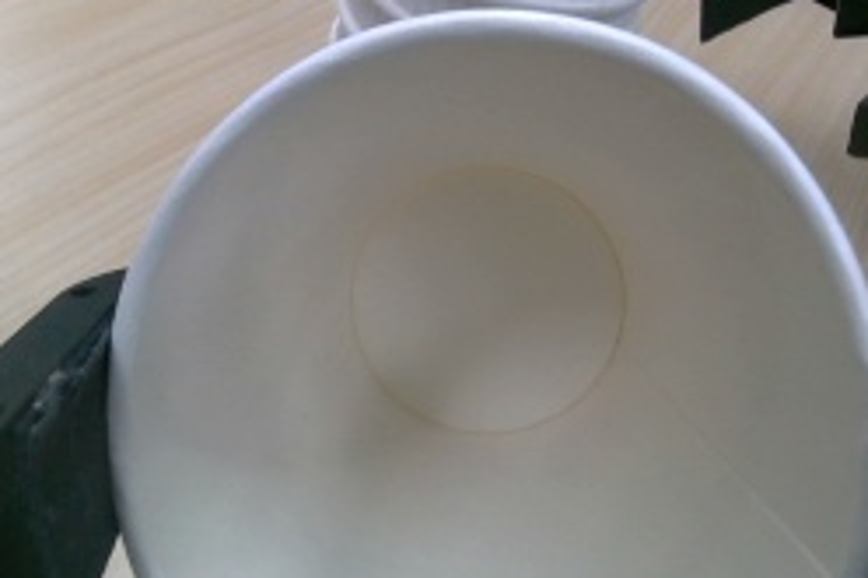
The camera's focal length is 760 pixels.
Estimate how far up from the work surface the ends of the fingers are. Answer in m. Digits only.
0.129

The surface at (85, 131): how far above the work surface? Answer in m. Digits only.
0.000

